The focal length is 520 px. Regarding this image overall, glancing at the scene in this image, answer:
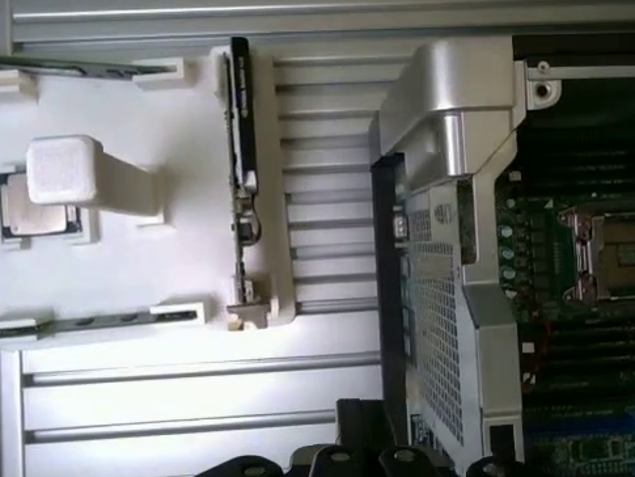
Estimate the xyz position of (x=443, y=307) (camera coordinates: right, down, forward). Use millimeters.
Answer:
(62, 34, 256)

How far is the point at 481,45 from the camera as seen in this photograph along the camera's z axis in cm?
20.7

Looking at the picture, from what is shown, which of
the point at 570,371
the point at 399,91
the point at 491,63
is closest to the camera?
the point at 491,63

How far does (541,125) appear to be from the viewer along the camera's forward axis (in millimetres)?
359

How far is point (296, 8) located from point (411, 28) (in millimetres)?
87

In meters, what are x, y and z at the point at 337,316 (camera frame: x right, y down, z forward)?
(0.014, 0.056, 0.375)

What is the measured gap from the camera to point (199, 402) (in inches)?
14.59

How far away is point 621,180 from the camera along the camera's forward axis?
1.192ft

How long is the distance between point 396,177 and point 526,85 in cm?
14.4

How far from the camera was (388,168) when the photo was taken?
0.36 m

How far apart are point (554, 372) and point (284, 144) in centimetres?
25.0

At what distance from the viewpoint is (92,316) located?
362 mm

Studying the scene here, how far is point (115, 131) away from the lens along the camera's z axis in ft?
1.19

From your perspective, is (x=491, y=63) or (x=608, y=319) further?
(x=608, y=319)

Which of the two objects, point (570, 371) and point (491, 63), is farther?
point (570, 371)

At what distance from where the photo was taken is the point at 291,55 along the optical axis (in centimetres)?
37.6

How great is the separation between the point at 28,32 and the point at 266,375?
30.5 centimetres
